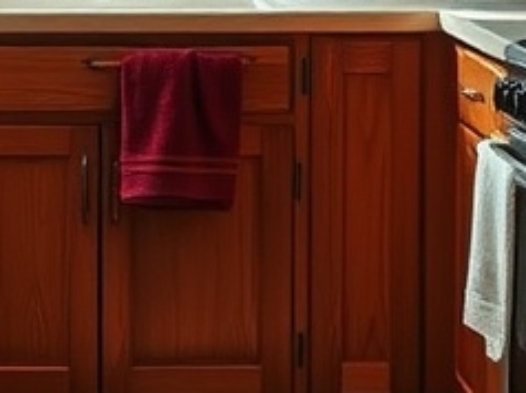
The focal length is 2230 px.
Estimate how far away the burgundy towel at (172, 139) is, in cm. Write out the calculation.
Edge pixels: (179, 48), (179, 209)
Physical span ≈ 34.4 cm
Apparent span = 209 - 48 = 161 px
Depth = focal length · physical span / apparent span = 2230 · 34.4 / 161 = 476.5 cm
